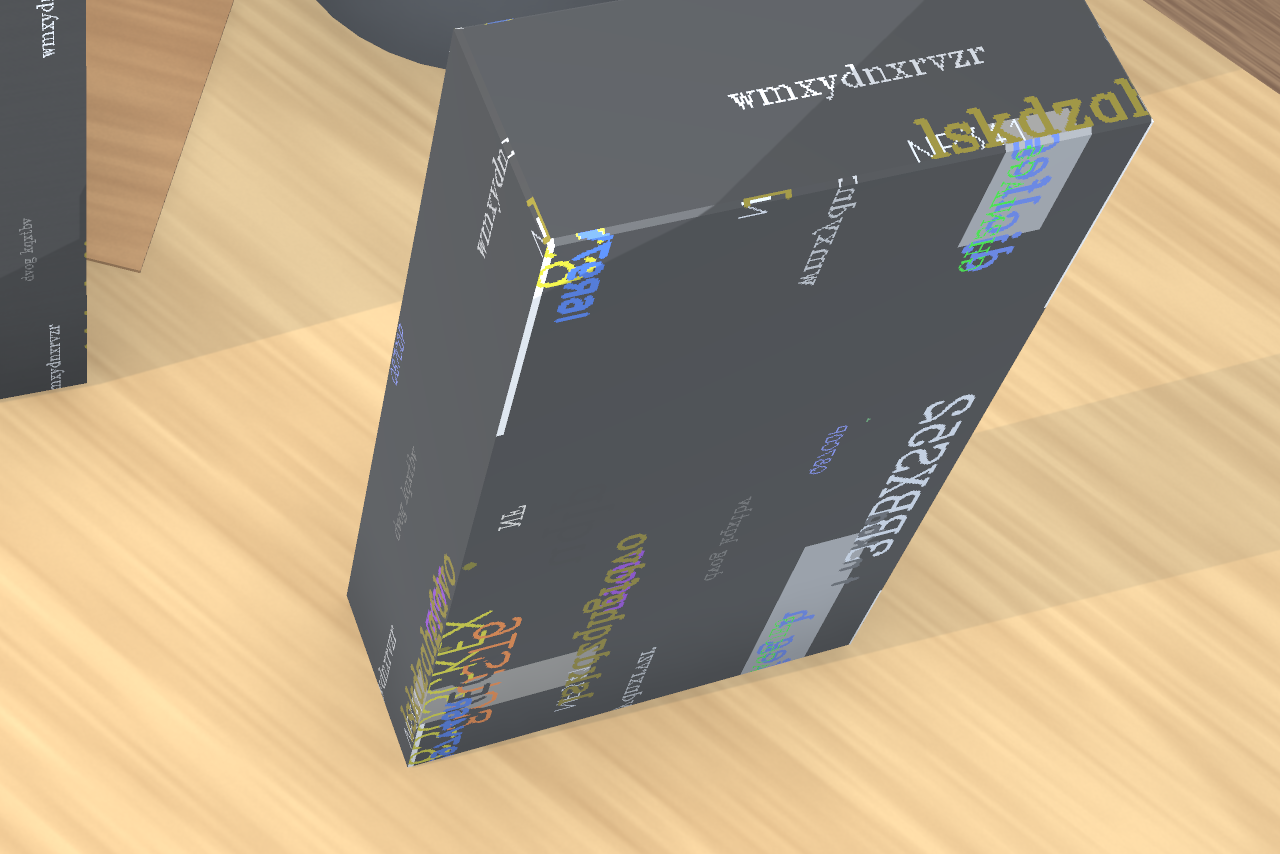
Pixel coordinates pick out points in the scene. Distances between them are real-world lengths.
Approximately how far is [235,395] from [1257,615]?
219 millimetres

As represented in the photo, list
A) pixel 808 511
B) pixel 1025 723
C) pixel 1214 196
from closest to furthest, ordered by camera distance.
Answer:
pixel 808 511, pixel 1025 723, pixel 1214 196

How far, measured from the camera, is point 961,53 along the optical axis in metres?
0.36

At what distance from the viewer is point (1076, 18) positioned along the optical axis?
0.37 meters

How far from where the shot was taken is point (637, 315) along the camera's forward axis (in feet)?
1.16

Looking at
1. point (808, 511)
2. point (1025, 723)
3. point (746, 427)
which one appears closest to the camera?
point (746, 427)

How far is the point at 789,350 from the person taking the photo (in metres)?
0.38

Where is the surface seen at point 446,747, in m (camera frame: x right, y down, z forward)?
(-0.037, 0.061, 0.472)

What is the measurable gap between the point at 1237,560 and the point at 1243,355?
0.05m

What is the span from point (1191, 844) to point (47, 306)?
247 millimetres

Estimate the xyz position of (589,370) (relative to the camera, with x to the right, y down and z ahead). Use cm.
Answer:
(-0.7, -0.8, 36.3)

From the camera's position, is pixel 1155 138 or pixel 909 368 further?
pixel 1155 138

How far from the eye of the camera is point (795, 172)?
0.34 meters

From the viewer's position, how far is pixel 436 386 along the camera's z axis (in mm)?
394

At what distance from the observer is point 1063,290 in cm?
56.3

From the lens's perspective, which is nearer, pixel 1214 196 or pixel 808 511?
pixel 808 511

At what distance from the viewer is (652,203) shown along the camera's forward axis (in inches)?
13.19

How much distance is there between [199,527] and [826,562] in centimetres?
12.5

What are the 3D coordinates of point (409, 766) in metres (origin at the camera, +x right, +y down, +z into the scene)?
(-0.044, 0.064, 0.473)

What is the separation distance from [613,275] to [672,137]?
0.02 meters

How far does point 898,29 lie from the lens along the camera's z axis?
360 mm

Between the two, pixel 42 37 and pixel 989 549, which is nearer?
pixel 42 37

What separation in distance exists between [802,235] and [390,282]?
19.4 cm
